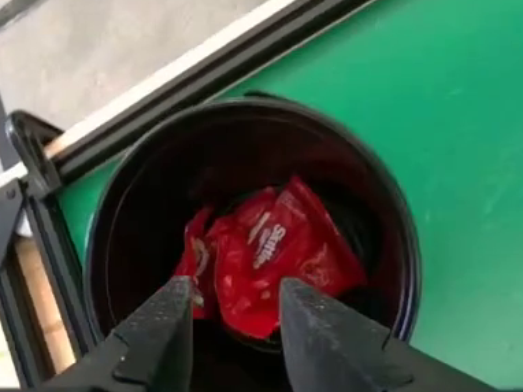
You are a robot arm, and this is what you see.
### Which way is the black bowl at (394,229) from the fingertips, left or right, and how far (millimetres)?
Right by 70 millimetres

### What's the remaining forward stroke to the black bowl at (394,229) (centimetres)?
Approximately 7.1 centimetres

